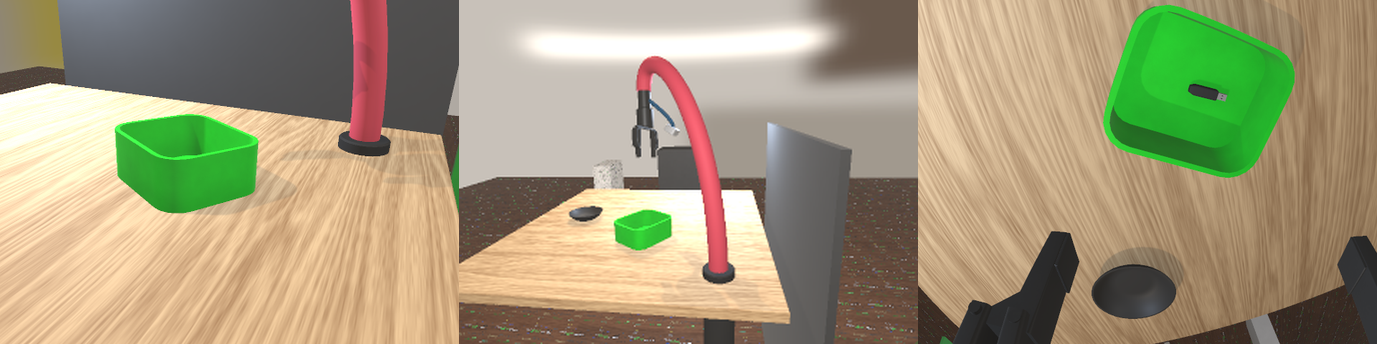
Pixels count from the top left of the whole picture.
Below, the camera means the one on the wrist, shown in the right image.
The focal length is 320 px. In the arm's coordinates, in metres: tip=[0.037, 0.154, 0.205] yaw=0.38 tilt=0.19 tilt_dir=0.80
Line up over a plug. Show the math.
Plug: pixel (1206, 92)
Where the gripper would land: (1156, 79)
Error right in the image ≈ 0.058 m
Error up in the image ≈ -0.014 m
Image right, in the arm's axes = (cos(yaw), sin(yaw)) = (cos(0.38), sin(0.38)) = (0.929, 0.371)
Image up, in the arm's axes = (-sin(yaw), cos(yaw)) = (-0.371, 0.929)
Move = error right * image right + error up * image up = 0.058 * (0.929, 0.371) + (-0.014) * (-0.371, 0.929) = (0.059, 0.009) m
New position = tip + move = (0.037, 0.154) + (0.059, 0.009) = (0.096, 0.163) m
Length of the move = sqrt(0.059^2 + 0.009^2) = 0.060 m
Lined up to begin with (within 0.02 m)? 0.060 >= 0.02, so no
